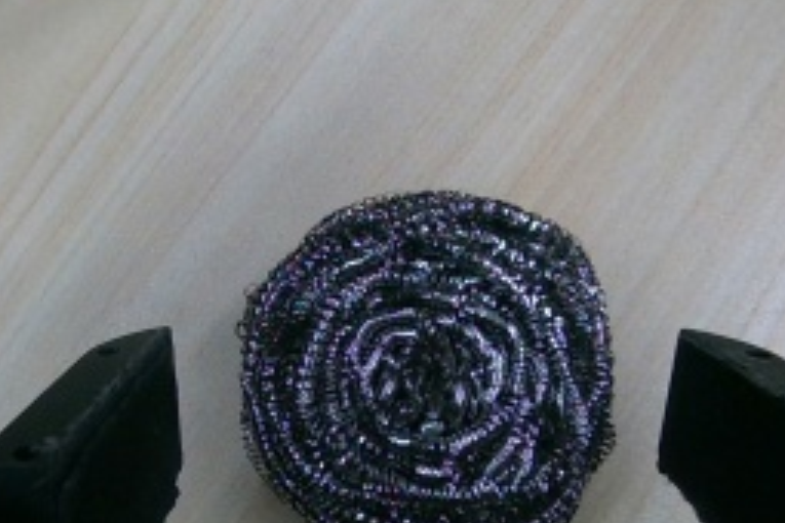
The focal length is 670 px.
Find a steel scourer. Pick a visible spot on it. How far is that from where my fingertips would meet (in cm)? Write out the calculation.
Where the fingertips would meet: at (420, 370), depth ≈ 11.4 cm
Steel scourer: at (426, 376), depth ≈ 9.2 cm
Forward = object depth - fingertip depth = 9.2 - 11.4 = -2.2 cm
Right of the fingertips ≈ -0.1 cm
Down from the fingertips ≈ -0.1 cm
Distance = √(forward² + right² + down²) = √((-2.2)² + (-0.1)² + (-0.1)²) = 2.2 cm
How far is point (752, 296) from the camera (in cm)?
13.0
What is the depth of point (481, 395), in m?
0.09
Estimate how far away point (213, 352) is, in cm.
13.4
